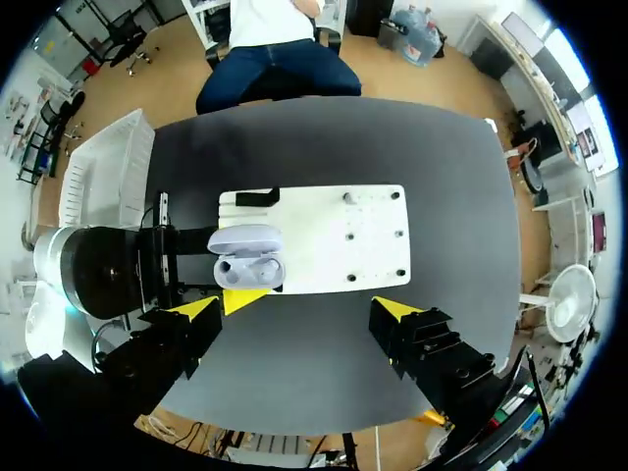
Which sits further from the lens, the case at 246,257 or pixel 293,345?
pixel 293,345
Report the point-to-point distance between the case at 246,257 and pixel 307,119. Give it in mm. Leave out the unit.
300
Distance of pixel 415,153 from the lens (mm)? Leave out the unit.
323
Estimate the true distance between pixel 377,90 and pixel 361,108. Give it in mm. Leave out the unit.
1193
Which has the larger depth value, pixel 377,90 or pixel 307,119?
pixel 377,90
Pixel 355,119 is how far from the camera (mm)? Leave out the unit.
333
